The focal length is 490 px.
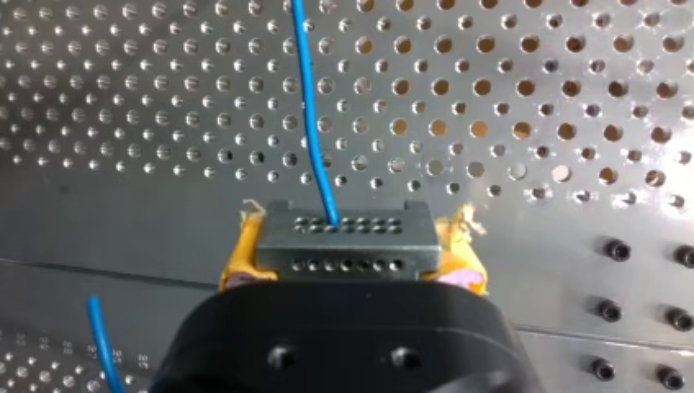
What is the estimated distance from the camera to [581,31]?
226 mm

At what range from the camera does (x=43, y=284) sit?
1.087ft

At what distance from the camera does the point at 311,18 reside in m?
0.26

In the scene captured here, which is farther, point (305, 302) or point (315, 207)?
point (315, 207)

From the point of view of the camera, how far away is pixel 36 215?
1.064 ft

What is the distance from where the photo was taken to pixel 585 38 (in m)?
0.23

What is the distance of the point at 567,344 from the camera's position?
0.25m

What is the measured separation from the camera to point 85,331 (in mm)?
328

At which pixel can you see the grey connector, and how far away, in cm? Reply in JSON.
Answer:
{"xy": [347, 238], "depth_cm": 11.3}

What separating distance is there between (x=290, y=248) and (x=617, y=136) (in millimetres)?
188

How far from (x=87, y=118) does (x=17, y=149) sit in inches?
2.40

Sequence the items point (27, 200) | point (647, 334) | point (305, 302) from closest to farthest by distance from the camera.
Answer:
point (305, 302) → point (647, 334) → point (27, 200)

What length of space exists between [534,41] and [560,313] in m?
0.13

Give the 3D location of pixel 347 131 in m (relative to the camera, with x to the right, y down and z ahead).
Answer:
(0.001, -0.038, 0.262)

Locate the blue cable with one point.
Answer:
(310, 105)

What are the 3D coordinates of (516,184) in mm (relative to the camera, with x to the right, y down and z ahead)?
(84, -9, 243)

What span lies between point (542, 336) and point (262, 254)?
0.624 feet

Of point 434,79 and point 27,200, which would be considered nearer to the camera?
point 434,79

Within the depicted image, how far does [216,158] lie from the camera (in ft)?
0.93
